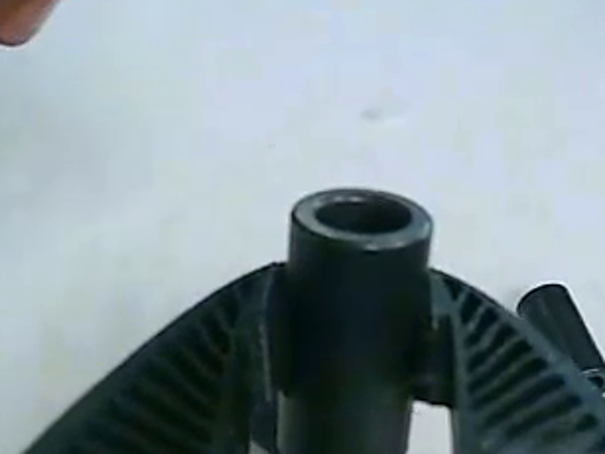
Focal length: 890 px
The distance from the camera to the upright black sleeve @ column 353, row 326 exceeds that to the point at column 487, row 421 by 0.9 in.
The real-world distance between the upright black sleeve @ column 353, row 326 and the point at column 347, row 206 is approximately 0.8 in.
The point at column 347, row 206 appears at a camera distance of 5.3 in.
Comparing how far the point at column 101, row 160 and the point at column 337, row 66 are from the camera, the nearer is the point at column 101, row 160.
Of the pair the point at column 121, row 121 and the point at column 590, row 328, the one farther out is the point at column 121, row 121.
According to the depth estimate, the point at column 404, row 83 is 15.0 in from the camera.
